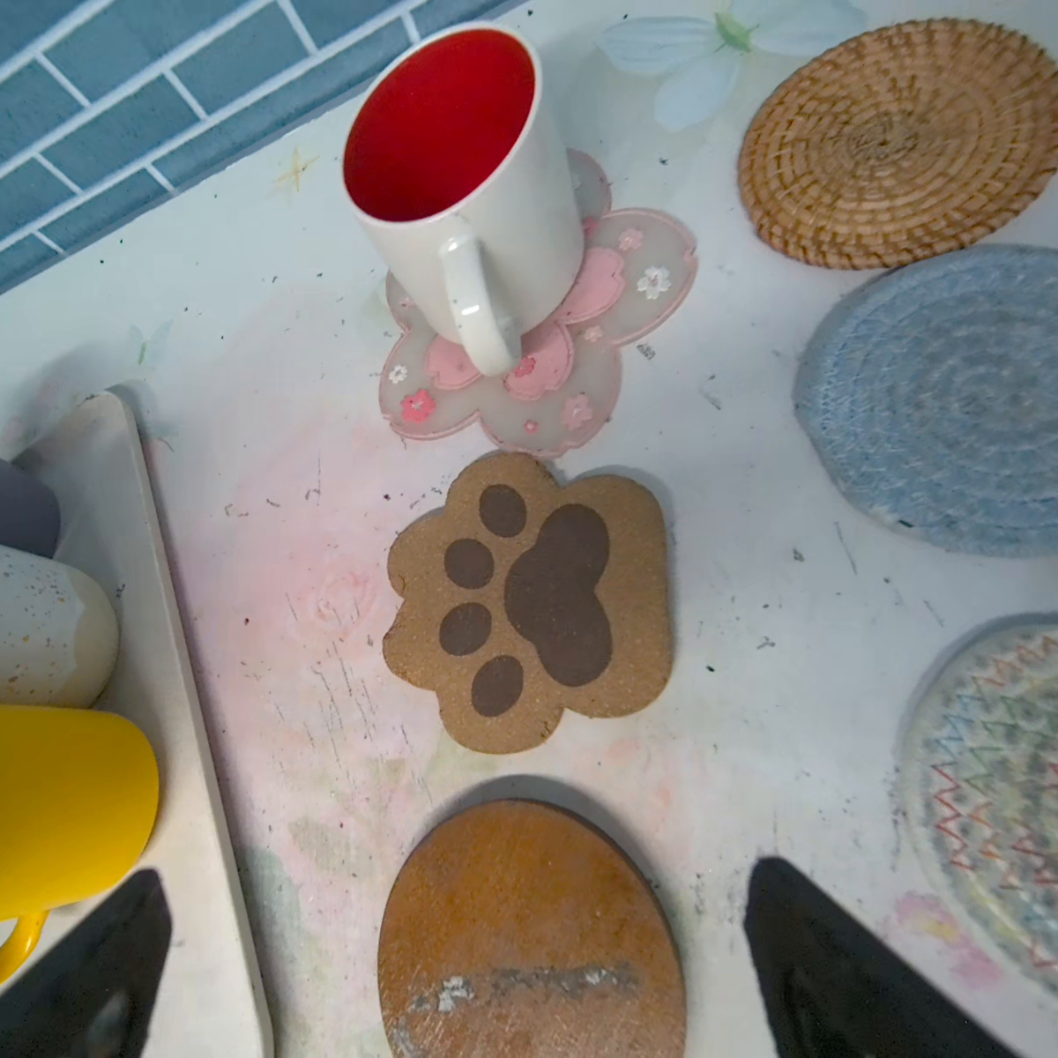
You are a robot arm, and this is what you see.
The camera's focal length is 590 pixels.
Hey, how wide's the paw-print coaster at (527, 575)? Report lengths in inches.
4 in.

What's the range from the camera to the pink flower coaster at (539, 409)? Report lengths in inches.
11 in.

Camera distance of the paw-print coaster at (527, 575)? Report lengths in inches.
10 in.

Tell me the distance from the viewpoint to the brown round disc coaster at (527, 957). Report lengths in inches.
8 in.

Quick one: depth of the spiral coaster at (909, 137)? Report lengths in inches.
9 in.

